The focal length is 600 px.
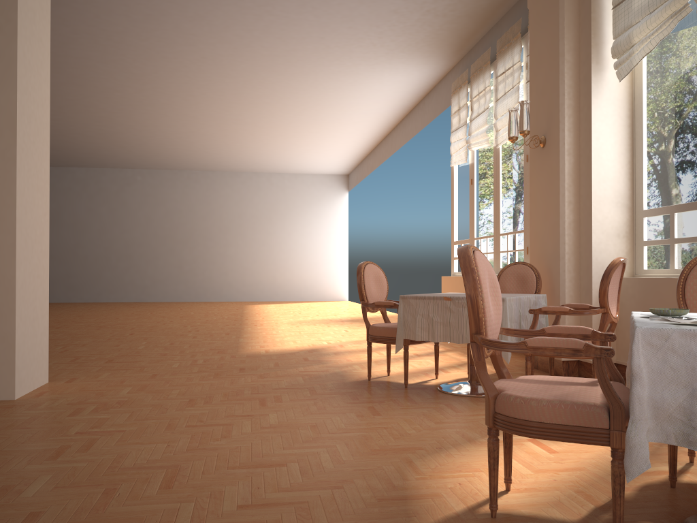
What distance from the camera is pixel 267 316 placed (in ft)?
39.2

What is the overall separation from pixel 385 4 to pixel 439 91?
3.02 m

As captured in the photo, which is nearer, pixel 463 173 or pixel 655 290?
pixel 655 290

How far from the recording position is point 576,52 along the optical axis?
15.9ft

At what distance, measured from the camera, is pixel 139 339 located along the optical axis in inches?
301

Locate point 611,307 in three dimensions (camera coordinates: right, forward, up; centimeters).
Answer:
(164, 376, -24)

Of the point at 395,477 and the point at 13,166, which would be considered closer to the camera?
the point at 395,477

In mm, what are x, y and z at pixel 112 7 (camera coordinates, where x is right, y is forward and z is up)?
(-2805, 7179, 3111)

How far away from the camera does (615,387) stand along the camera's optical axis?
6.82 feet

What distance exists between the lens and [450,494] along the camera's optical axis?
2254 mm

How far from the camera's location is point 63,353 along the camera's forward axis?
6.31 m

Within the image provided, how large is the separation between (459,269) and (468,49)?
311cm

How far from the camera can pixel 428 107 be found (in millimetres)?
10540

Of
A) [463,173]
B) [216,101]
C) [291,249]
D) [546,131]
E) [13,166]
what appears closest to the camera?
[13,166]

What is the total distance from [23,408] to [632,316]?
3455 millimetres

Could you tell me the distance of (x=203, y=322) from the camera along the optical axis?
1040 cm

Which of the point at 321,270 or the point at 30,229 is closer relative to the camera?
the point at 30,229

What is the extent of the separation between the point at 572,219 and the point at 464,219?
3.66 metres

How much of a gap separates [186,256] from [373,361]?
1369cm

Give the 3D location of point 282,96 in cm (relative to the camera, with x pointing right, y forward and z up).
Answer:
(-118, 1076, 307)

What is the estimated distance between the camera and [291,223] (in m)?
18.9

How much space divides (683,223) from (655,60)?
1262 mm

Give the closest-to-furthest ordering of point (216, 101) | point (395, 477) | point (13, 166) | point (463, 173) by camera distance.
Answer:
point (395, 477)
point (13, 166)
point (463, 173)
point (216, 101)
